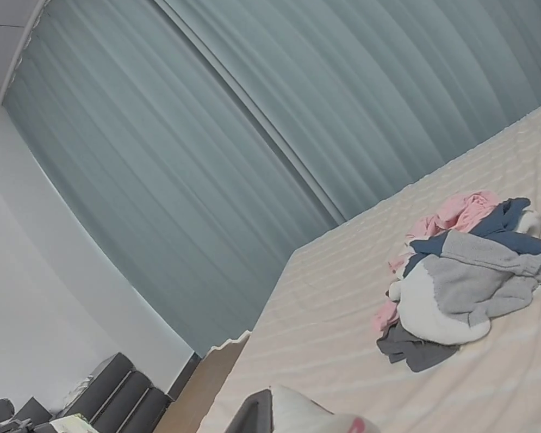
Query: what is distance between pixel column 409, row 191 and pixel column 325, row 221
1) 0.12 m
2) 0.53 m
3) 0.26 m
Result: 2) 0.53 m
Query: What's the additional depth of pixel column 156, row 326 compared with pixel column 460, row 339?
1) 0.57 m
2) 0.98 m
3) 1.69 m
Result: 3) 1.69 m
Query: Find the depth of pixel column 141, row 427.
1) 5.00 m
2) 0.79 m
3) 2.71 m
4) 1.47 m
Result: 4) 1.47 m
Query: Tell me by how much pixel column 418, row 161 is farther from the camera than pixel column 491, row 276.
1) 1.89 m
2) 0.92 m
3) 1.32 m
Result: 2) 0.92 m
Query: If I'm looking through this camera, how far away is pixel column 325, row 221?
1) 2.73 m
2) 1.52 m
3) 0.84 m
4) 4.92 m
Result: 2) 1.52 m
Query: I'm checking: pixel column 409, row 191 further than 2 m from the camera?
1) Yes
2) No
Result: 2) No
